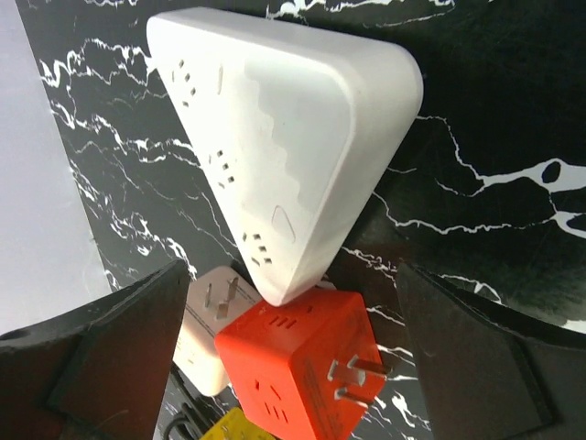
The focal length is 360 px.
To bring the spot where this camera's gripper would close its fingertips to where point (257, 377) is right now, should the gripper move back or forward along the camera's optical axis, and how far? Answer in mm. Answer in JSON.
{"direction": "forward", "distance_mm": 21}

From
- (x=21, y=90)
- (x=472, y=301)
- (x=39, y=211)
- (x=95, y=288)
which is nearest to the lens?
(x=472, y=301)

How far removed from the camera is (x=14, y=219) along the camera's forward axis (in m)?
0.39

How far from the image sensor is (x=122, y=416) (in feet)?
0.30

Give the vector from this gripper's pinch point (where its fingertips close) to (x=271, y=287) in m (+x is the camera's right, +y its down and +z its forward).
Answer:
(-0.011, 0.013, 0.032)

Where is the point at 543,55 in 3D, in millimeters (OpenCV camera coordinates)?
(72, -49, 104)

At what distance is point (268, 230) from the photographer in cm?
15.6

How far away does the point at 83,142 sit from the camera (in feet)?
1.17

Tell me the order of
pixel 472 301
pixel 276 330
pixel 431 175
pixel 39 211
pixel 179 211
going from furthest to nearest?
pixel 39 211, pixel 179 211, pixel 276 330, pixel 431 175, pixel 472 301

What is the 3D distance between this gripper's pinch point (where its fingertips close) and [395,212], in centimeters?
5.2

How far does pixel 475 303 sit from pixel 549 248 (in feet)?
0.15

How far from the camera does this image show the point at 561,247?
4.72 inches

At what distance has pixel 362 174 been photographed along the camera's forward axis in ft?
0.39

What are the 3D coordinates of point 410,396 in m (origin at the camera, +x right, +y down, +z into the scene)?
(0.062, 0.094, 0.195)

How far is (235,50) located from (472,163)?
9.2cm

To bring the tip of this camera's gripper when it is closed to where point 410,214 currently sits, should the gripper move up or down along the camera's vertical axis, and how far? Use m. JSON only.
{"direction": "up", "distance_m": 0.023}

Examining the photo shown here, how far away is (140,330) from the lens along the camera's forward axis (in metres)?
0.10

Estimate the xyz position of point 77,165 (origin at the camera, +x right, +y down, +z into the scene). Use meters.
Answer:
(-0.244, -0.065, 0.395)

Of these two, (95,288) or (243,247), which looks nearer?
(243,247)

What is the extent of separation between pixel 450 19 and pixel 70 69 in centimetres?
32.8

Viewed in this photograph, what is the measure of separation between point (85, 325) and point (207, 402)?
1.272ft

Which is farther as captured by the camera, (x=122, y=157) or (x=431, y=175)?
(x=122, y=157)

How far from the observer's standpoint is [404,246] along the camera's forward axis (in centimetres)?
16.0

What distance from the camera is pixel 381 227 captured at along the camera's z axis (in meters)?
0.17

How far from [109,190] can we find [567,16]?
374mm

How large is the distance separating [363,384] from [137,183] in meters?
0.25

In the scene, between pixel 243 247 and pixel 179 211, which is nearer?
pixel 243 247
